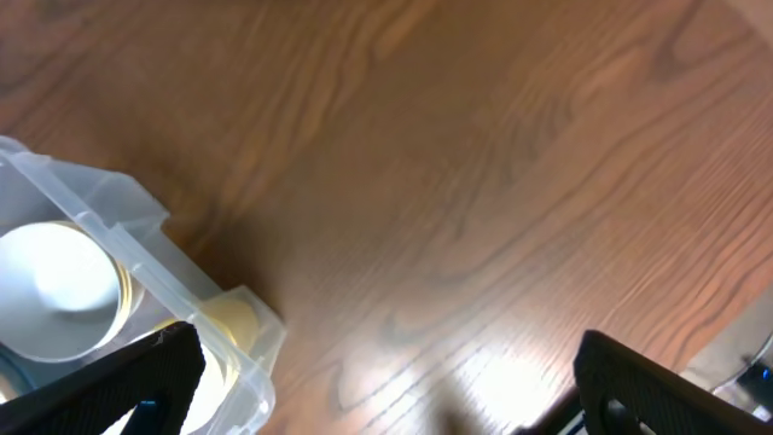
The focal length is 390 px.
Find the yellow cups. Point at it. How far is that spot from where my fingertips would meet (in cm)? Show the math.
Where the fingertips would meet: pixel (382, 359), depth ≈ 9.5 cm
Yellow cups: pixel (56, 291), depth ≈ 37.2 cm
Forward = object depth - fingertip depth = 37.2 - 9.5 = 27.7 cm
Right of the fingertips ≈ -31.3 cm
Down from the fingertips ≈ 3.8 cm
Total distance = sqrt(forward^2 + right^2 + down^2) = sqrt(27.7^2 + (-31.3)^2 + 3.8^2) = 42.0 cm
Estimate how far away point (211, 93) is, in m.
0.39
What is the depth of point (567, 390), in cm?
41.1
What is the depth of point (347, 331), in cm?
40.8
